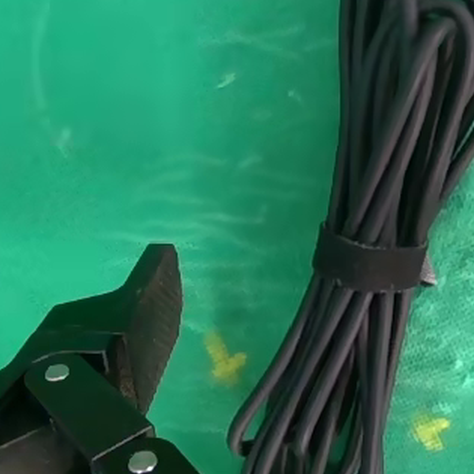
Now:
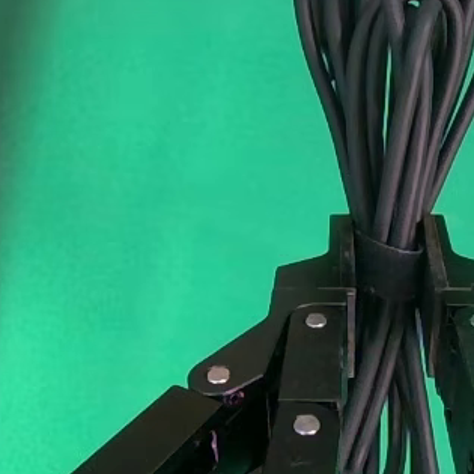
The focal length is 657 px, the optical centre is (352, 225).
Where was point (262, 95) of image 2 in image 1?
out of view
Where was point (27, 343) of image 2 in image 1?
out of view
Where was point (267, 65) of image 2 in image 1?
out of view
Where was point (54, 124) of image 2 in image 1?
out of view
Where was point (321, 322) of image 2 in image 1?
on the gripper
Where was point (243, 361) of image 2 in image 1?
on the gripper
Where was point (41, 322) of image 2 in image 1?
out of view
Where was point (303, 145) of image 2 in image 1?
[18, 234]
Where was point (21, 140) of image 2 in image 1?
out of view
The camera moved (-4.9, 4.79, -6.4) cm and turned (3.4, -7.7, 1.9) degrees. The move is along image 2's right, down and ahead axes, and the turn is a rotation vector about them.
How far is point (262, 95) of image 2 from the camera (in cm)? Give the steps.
Match in image 1: out of view, so can't triangulate
Estimated depth ≈ 25.7 cm
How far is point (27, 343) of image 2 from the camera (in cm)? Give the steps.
Match in image 1: out of view, so can't triangulate
Estimated depth ≈ 29.3 cm
